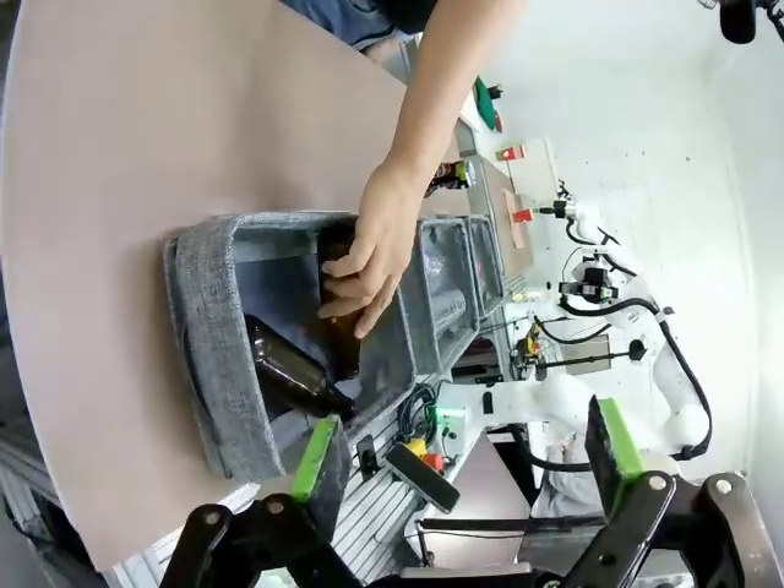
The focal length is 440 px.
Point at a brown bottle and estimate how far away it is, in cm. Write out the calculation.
Pixel: (289, 374)
Opposite edges: (276, 397), (307, 354)
Size in pixels = √((307 - 276)² + (397 - 354)²) = 53 px
Actual size ≈ 5.1 cm
Depth = focal length · actual size / size in pixels = 440 · 5.1 / 53 = 42.3 cm
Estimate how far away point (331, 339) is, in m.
0.53
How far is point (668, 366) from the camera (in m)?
0.94
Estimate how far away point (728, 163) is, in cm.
285.7
